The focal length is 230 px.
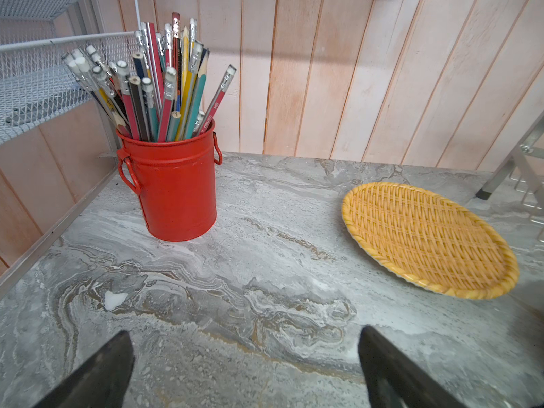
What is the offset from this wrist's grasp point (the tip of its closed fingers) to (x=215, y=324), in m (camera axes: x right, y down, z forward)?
(-0.039, 0.047, 0.103)

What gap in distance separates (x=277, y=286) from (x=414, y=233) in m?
0.20

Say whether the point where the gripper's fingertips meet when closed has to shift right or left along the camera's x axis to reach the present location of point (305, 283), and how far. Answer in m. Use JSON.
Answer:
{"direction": "right", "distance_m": 0.045}

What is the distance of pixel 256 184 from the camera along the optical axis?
36.7cm

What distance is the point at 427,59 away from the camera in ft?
1.34

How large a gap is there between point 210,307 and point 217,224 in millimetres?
106

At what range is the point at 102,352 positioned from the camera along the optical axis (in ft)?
0.24

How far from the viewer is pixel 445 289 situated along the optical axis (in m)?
0.23

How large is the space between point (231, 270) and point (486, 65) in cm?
50.3

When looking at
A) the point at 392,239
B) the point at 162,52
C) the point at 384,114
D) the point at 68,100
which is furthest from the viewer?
the point at 384,114

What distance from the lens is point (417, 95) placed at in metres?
0.43

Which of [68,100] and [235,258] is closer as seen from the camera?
[68,100]

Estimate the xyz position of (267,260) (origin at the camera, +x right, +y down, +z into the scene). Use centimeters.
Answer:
(-0.7, 6.0, 25.6)

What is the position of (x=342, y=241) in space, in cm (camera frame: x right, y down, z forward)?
(8.5, 4.4, 29.7)

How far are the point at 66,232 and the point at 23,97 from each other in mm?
161

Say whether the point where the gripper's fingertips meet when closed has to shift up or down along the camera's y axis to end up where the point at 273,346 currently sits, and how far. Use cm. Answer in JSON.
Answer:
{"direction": "down", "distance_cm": 5.8}

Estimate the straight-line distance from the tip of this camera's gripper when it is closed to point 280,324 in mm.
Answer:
123

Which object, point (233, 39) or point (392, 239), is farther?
point (233, 39)

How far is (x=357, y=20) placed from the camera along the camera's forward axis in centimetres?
37.4

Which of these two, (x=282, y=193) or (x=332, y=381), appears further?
(x=282, y=193)

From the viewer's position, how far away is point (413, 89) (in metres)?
0.43

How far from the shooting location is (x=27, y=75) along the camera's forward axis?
14.3 centimetres

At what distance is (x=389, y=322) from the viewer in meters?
0.22

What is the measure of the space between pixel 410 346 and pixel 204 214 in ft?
0.75

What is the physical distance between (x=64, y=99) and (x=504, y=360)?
41.8 centimetres

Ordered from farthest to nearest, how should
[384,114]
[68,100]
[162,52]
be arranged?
1. [384,114]
2. [162,52]
3. [68,100]

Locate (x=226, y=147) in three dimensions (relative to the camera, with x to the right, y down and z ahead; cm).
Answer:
(-9.7, -10.7, 46.5)
